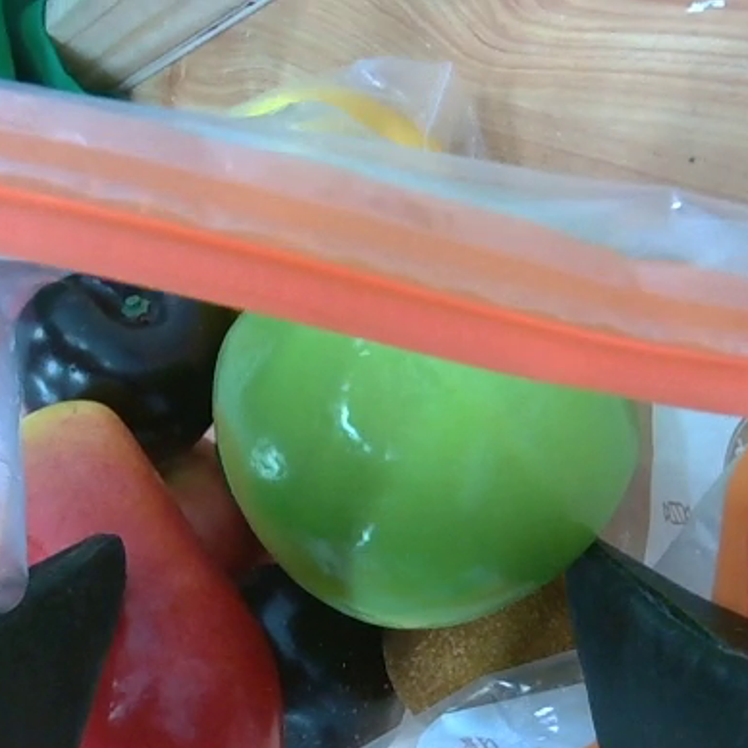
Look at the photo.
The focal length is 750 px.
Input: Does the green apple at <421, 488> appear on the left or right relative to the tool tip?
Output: right
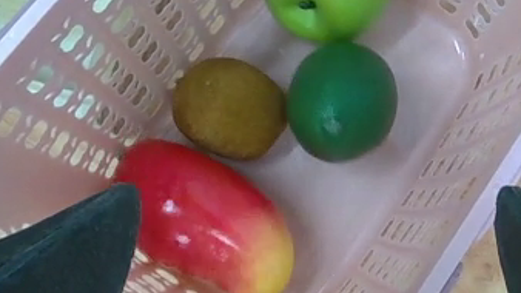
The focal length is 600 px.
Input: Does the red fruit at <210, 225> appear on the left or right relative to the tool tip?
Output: left
